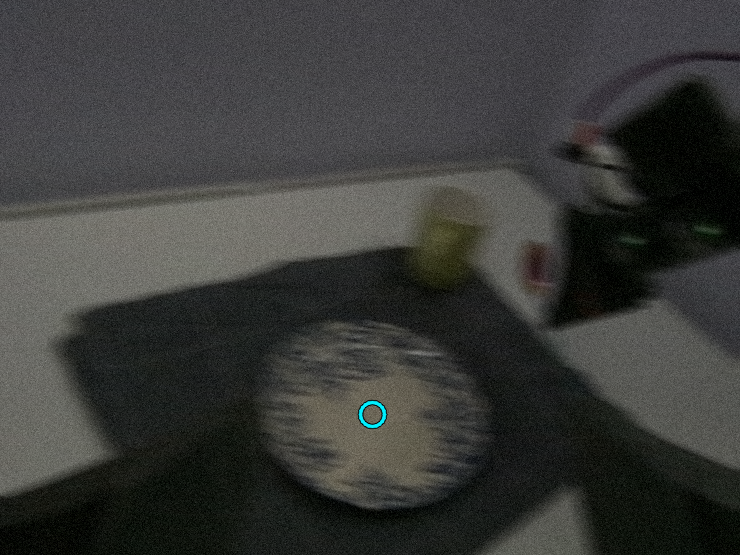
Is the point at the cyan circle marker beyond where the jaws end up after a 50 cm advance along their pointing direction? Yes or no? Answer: no
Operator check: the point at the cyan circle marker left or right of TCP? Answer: Relative to my fingers, the point at the cyan circle marker is on my left.
